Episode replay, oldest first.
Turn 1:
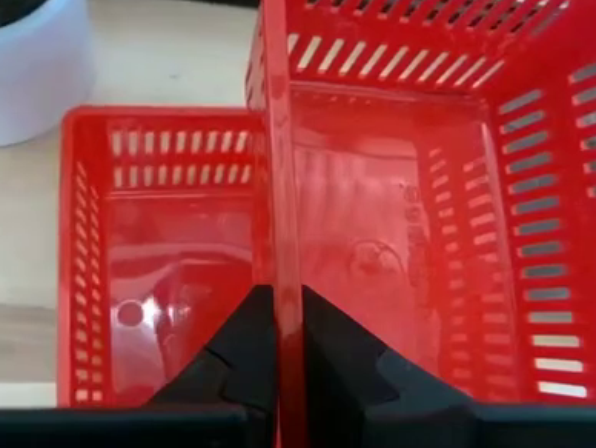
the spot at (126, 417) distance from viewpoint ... 34 millimetres.
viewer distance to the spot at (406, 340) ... 176 millimetres.
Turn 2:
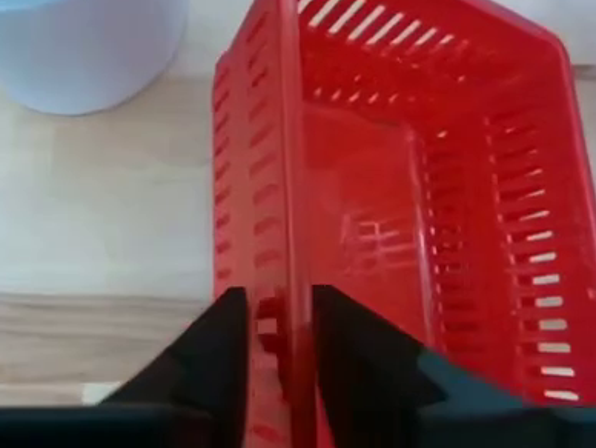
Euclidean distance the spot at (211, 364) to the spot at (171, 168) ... 159 millimetres.
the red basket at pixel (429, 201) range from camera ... 211 millimetres.
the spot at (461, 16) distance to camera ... 161 millimetres.
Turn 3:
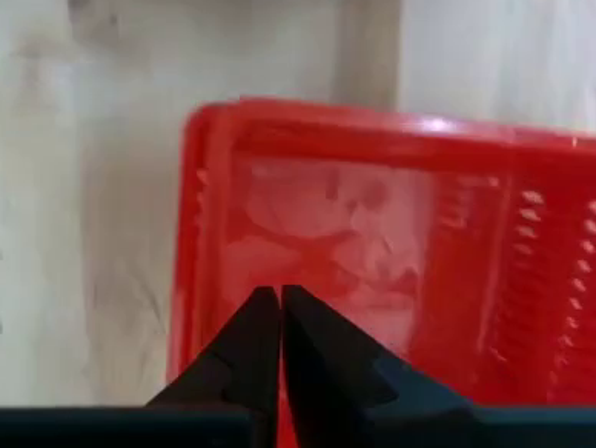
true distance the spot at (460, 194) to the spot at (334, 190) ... 56 millimetres.
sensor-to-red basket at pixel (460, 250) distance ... 227 millimetres.
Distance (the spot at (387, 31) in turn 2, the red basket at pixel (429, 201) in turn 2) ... 74 millimetres.
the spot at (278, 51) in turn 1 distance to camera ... 107 millimetres.
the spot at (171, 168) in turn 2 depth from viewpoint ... 215 millimetres.
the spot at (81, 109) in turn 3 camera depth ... 191 millimetres.
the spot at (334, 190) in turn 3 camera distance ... 208 millimetres.
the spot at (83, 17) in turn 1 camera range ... 223 millimetres.
